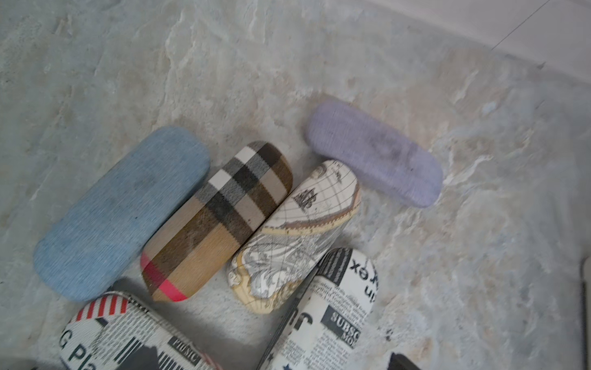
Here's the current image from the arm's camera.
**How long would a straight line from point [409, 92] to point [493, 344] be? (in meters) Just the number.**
0.292

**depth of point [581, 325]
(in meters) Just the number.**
0.348

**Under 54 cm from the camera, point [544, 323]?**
yes

